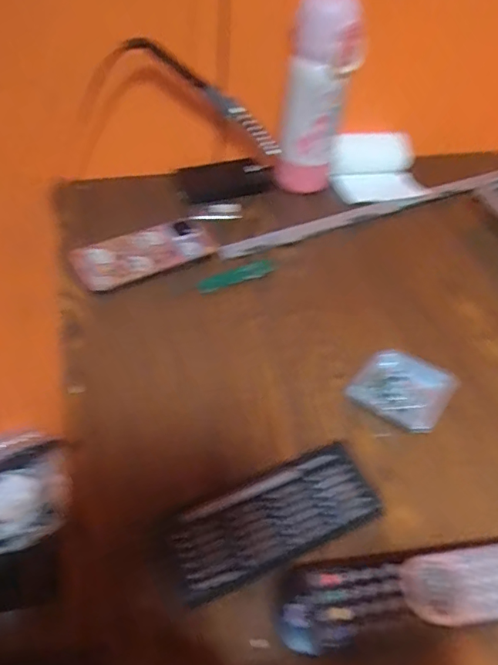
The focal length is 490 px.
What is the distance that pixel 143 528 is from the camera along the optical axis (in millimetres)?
337

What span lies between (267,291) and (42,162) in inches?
10.96

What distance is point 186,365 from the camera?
17.87 inches

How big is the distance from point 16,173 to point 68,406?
29.2 cm

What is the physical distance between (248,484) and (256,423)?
0.197 ft

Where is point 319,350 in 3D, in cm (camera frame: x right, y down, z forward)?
(6.6, 1.7, 45.5)

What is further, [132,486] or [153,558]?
[132,486]

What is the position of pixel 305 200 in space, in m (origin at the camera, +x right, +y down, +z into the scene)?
(0.070, -0.162, 0.598)

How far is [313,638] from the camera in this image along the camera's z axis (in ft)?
0.953

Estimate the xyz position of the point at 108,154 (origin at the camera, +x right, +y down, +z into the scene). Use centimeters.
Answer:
(-16.2, -20.4, 55.9)

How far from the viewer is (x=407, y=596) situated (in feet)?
1.001

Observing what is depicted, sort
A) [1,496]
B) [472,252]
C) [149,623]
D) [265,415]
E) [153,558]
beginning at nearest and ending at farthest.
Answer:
[149,623]
[153,558]
[265,415]
[472,252]
[1,496]

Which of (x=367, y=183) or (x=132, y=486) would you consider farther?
(x=367, y=183)

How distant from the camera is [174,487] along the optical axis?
36.1 cm

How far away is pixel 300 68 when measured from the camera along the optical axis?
49.2 cm

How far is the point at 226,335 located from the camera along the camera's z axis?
475 mm

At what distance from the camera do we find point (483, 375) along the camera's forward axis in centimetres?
45.3

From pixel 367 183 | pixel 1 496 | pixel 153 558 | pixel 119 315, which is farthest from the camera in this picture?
pixel 1 496

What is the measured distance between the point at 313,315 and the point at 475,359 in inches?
6.24

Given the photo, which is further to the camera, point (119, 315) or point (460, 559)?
point (119, 315)

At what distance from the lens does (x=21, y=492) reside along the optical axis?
0.874 meters

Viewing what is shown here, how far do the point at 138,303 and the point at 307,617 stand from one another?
318 mm

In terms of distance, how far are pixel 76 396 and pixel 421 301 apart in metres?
0.347
